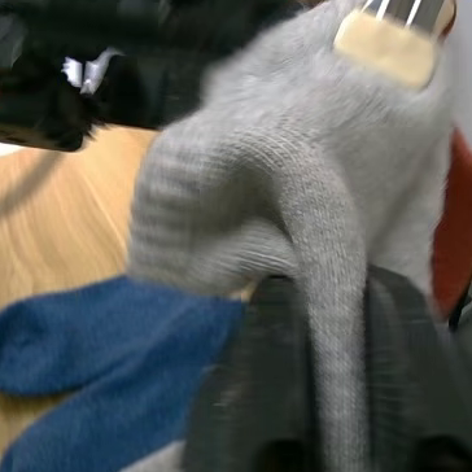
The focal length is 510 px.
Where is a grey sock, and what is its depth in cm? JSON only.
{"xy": [304, 173], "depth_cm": 8.6}
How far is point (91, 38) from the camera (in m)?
0.135
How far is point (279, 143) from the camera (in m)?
0.088
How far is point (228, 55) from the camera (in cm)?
13.1
